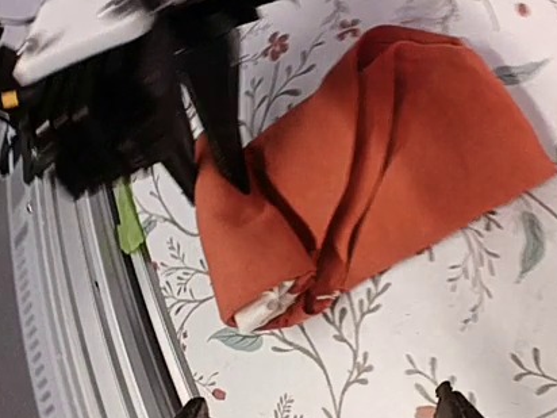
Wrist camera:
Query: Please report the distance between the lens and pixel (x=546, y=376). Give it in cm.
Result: approx. 13.8 centimeters
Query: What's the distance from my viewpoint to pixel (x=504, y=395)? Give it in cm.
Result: approx. 14.5 centimeters
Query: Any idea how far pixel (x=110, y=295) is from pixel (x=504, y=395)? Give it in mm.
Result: approx. 236 millimeters
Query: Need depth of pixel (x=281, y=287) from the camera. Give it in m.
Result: approx. 0.176 meters
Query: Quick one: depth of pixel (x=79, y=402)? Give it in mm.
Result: approx. 277 millimeters
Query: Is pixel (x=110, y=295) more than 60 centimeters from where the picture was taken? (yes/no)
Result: no
